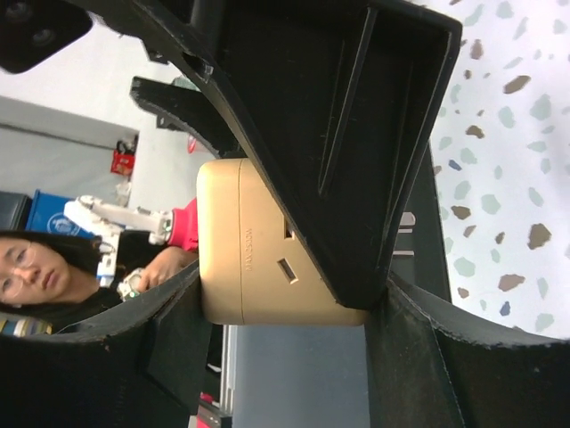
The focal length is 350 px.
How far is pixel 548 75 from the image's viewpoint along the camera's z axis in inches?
10.54

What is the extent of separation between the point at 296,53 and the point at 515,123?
0.878 ft

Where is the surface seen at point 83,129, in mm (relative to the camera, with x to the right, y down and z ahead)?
(-1357, -582, 2255)

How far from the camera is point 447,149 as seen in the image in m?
0.339

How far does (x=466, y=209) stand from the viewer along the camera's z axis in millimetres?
313

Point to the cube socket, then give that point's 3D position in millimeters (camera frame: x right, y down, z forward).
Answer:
(244, 259), at (-15, 13, 111)

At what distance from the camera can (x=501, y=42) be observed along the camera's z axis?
30.5 centimetres

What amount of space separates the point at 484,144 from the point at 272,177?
0.921 feet

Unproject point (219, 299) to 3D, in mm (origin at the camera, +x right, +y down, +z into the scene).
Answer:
(-23, 26, 113)

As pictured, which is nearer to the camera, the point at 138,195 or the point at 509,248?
the point at 509,248

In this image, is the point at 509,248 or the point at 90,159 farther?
the point at 90,159

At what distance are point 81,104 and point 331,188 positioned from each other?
2568 mm

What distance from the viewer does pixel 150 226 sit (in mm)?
956

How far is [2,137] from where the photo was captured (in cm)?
213.2

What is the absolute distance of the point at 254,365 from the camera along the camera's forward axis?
0.620 m

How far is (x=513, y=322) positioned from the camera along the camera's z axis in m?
0.263

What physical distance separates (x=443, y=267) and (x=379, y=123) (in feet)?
0.858

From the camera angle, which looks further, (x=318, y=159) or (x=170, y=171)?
(x=170, y=171)
